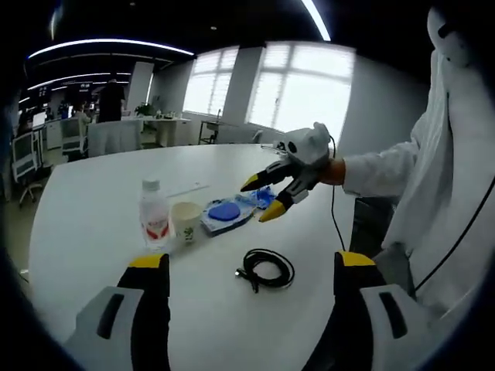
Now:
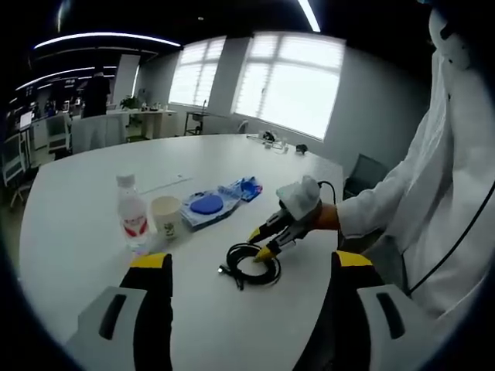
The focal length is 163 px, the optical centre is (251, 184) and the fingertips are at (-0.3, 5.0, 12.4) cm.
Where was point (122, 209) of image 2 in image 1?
[146, 213]
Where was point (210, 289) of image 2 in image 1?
[227, 291]
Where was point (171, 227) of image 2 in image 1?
[190, 232]
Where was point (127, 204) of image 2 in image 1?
[149, 208]
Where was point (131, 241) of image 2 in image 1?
[152, 243]
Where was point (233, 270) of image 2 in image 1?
[249, 274]
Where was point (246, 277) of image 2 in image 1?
[261, 280]
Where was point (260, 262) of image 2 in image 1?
[274, 266]
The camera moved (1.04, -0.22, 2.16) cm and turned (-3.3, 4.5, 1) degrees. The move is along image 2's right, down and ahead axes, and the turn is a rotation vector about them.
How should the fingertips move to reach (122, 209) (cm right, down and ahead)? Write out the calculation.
In image 1: (146, 213)
Lens distortion: too large to triangulate
Depth by eye ~ 20.1 cm
Right of the camera ~ -21.0 cm
Down from the camera ~ 4.2 cm
From the fingertips = (right, down, depth) - fingertips = (-21.0, 4.2, 20.1) - (-0.3, 5.0, 12.4) = (-20.7, -0.8, 7.7) cm
Is that point where the fingertips would close? no
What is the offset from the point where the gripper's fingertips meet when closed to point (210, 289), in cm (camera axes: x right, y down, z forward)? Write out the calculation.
In image 1: (227, 291)
Lens distortion: too large to triangulate
Depth by eye ~ 24.7 cm
Right of the camera ~ -7.5 cm
Down from the camera ~ 19.3 cm
From the fingertips = (right, down, depth) - fingertips = (-7.5, 19.3, 24.7) - (-0.3, 5.0, 12.4) = (-7.2, 14.3, 12.3) cm
Is that point where the fingertips would close? no
